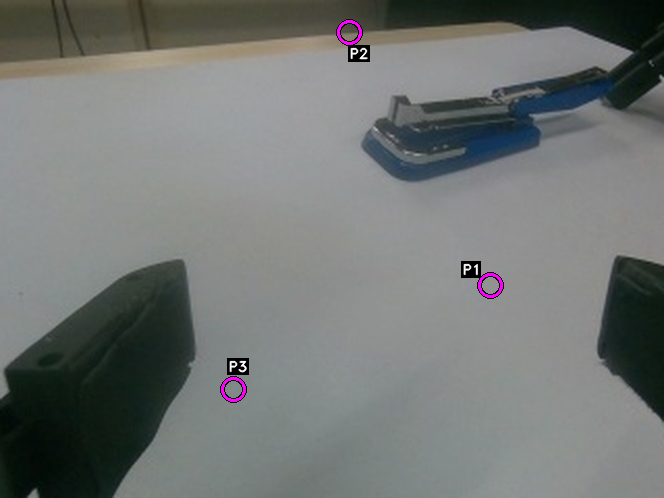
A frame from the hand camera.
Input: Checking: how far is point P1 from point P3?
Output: 13.0 centimeters
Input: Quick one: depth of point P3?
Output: 16.7 centimeters
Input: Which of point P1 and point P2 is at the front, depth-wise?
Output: point P1
